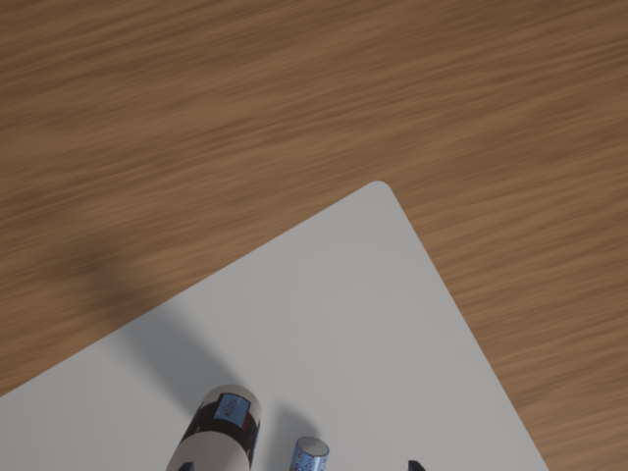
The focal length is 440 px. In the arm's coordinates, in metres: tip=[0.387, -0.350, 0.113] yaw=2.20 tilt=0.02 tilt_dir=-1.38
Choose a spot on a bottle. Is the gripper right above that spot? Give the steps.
Bottle: pixel (221, 432)
Spot straight below the gripper: (308, 300)
Gap right in the picture ≈ -0.053 m
Gap up in the picture ≈ -0.068 m
Picture right, in the arm's axes = (cos(yaw), sin(yaw)) = (cos(2.20), sin(2.20)) = (-0.589, 0.808)
Picture up, in the arm's axes = (-sin(yaw), cos(yaw)) = (-0.808, -0.589)
Move = gap right · picture right + gap up · picture up = -0.053 · (-0.589, 0.808) + (-0.068) · (-0.808, -0.589) = (0.086, -0.003) m
Goal = tip + move = (0.387, -0.350) + (0.086, -0.003) = (0.473, -0.353) m
Length of the move = √(0.086² + (-0.003)²) = 0.086 m
Lined up (within 0.02 m)? 0.086 ≥ 0.02, so no
